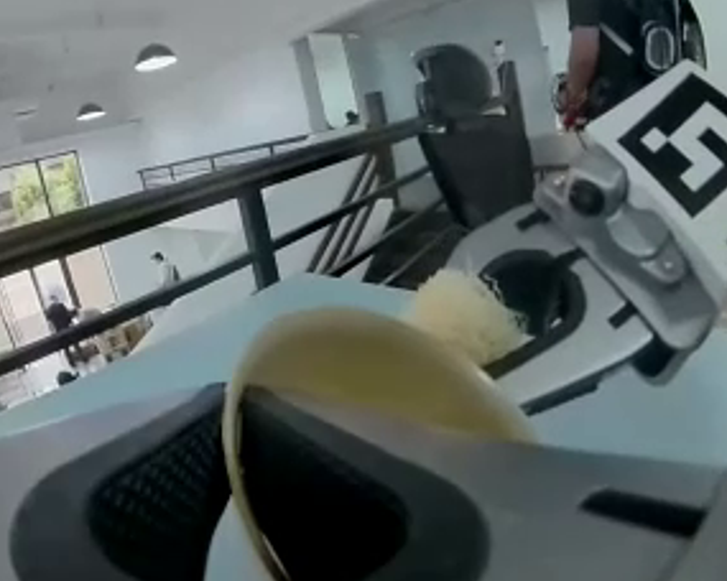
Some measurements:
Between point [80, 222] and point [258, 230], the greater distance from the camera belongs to point [258, 230].
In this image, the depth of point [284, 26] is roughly 159.4in.
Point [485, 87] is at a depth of 35.6in.
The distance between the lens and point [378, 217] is 165.5in.
